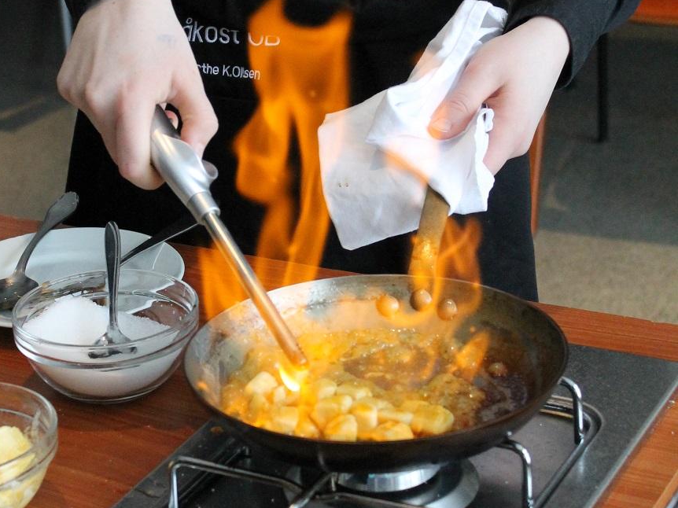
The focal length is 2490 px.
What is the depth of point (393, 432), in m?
1.642
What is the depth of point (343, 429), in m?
1.647
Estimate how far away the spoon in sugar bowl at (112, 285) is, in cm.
186.2
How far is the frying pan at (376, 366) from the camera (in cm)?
174.0
